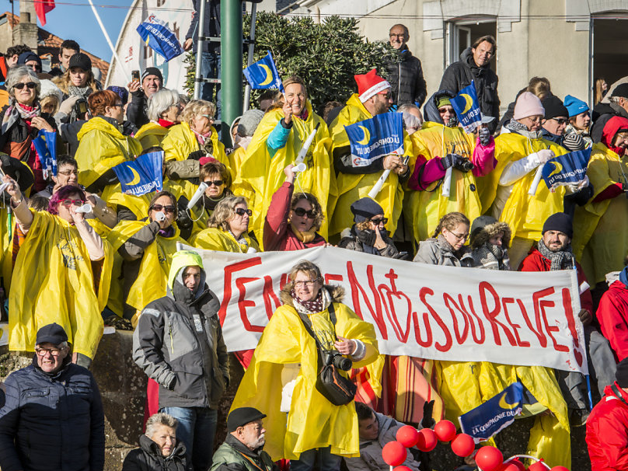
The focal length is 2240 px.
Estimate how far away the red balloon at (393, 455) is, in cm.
1421.1
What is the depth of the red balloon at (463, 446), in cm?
1480.5
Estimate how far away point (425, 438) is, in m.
14.859
